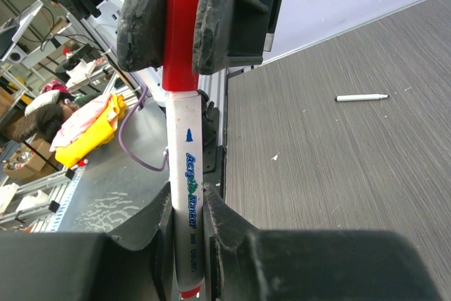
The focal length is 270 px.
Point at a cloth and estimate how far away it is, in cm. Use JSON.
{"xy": [82, 118], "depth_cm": 91.7}
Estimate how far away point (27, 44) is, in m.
0.795
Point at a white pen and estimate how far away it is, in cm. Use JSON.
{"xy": [367, 96], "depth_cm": 47.7}
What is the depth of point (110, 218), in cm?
62.6
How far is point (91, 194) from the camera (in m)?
0.728
